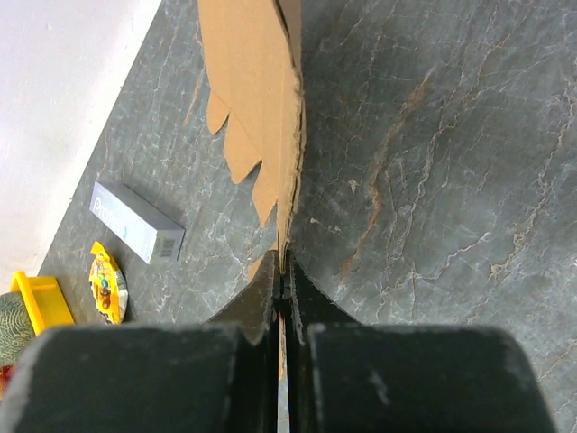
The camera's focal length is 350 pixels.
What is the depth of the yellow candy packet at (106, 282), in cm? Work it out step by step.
Real size ≈ 4.4 cm
Endpoints: (91, 287), (123, 277)
Size in pixels = √((123 − 91)² + (287 − 277)²) = 34 px
Distance = focal length × real size / size in pixels = 350 × 4.4 / 34 = 45.3 cm
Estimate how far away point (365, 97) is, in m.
0.280
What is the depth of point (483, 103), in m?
0.229
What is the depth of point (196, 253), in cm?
40.5
